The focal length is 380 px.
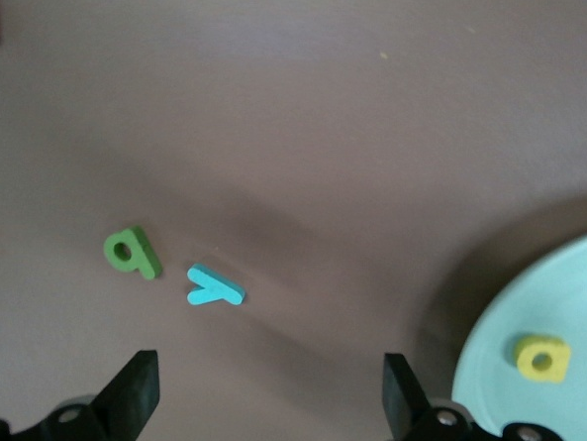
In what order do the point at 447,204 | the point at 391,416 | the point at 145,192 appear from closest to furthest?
the point at 391,416 → the point at 447,204 → the point at 145,192

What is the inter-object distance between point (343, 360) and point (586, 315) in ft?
0.438

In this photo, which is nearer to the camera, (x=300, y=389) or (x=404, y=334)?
(x=404, y=334)

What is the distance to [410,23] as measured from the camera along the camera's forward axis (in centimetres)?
17.5

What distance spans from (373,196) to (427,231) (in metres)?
0.034

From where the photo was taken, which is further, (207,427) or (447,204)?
(207,427)

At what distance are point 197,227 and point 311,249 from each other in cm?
6.6

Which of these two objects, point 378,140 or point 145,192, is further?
point 145,192

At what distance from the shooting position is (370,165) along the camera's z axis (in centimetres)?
19.6

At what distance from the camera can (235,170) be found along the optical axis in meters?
0.206

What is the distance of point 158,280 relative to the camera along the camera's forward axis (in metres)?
0.232

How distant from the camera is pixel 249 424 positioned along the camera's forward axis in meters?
0.255

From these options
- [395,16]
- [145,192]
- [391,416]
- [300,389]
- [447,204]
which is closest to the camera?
[391,416]

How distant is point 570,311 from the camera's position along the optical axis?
19.9 centimetres

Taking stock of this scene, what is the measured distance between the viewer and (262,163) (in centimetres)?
20.3

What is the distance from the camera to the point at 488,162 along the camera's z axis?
0.188 meters

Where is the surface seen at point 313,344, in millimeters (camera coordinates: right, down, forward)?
(12, 75, 230)

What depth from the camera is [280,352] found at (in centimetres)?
23.5

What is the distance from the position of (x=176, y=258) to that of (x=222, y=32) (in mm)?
125

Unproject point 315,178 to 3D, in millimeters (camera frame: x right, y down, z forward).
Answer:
(11, -22, 202)

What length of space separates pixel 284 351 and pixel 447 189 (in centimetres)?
13.4

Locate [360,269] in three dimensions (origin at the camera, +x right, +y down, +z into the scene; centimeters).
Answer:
(3.7, 2.7, 21.2)

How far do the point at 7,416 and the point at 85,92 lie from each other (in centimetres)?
24.8
